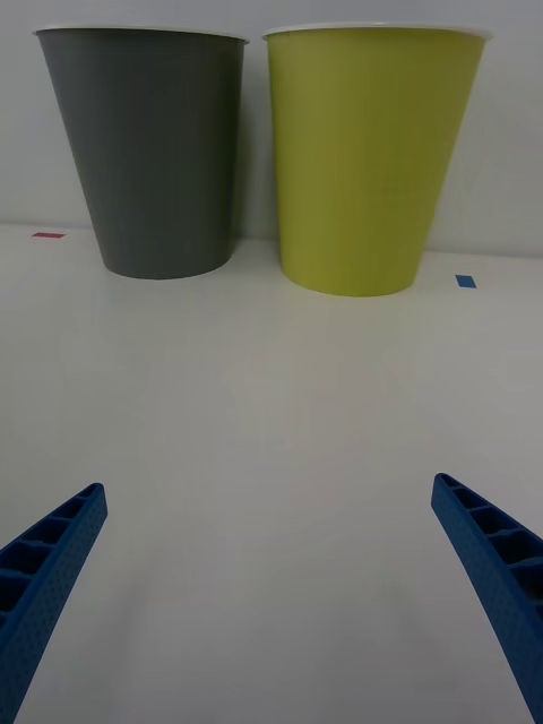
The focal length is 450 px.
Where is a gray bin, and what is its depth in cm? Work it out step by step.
Location: (153, 139)
Edges: (126, 275), (140, 29)
Span in pixels = √((140 - 126)² + (275 - 29)²) = 246 px
Actual span ≈ 23.3 cm
Depth = focal length × actual span / span in pixels = 450 × 23.3 / 246 = 42.6 cm
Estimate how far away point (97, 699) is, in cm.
16.4
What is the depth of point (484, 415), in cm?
30.7
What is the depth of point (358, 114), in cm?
37.1
